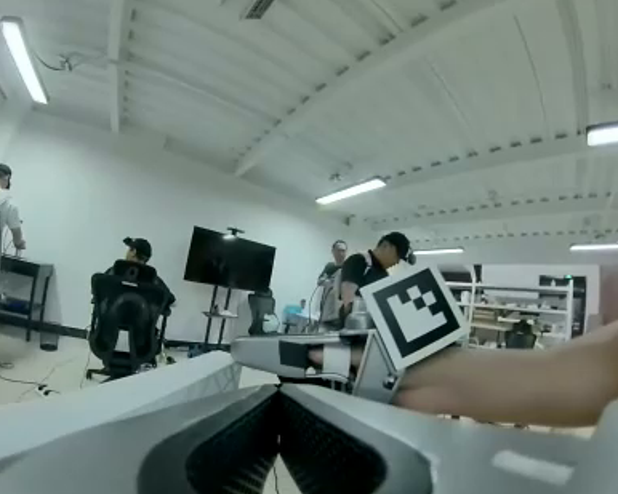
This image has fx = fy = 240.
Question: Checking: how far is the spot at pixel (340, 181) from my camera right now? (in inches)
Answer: 145.9

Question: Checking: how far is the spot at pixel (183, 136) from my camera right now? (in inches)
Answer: 112.8

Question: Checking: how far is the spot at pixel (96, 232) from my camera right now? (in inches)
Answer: 88.9

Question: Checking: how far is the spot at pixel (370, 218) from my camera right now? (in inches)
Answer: 194.7

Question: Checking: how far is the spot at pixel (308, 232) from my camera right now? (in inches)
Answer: 171.5

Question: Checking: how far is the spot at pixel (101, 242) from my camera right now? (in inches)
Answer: 90.2

